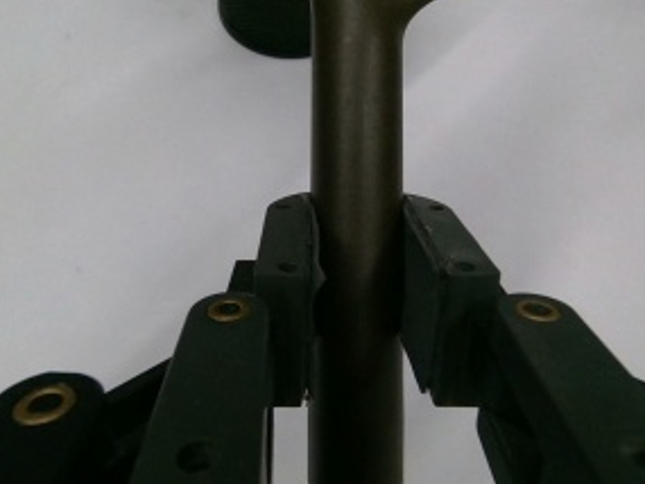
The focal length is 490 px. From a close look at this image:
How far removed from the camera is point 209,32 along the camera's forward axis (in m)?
0.263

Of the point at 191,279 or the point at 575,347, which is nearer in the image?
the point at 575,347

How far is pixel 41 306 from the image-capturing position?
0.657ft

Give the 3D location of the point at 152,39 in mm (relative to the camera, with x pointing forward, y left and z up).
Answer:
(261, 91, 109)

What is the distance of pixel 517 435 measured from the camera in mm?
69

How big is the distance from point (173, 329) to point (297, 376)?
13.5 centimetres

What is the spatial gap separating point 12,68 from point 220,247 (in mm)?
155

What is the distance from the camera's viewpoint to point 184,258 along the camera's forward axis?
0.209 metres

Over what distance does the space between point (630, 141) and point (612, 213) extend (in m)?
0.044

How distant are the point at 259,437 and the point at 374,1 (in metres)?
0.070

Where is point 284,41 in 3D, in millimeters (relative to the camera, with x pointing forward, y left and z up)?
(247, 20, 102)

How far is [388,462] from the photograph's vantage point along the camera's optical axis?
8.6 cm

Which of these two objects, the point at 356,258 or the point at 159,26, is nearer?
the point at 356,258

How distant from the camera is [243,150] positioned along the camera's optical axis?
23.2cm

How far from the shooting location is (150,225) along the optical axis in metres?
0.216

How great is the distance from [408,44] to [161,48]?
0.131 meters

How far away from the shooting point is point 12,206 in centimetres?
21.9

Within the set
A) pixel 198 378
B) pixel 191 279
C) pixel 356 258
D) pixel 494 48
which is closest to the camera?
pixel 198 378

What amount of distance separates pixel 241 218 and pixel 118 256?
5.4cm

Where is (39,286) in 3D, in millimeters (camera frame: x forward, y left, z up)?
(204, 118, -18)

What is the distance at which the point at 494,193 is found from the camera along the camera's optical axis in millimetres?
224

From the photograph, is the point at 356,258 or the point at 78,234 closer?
the point at 356,258

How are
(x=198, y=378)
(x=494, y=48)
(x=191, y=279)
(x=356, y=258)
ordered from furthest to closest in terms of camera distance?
(x=494, y=48) > (x=191, y=279) > (x=356, y=258) > (x=198, y=378)
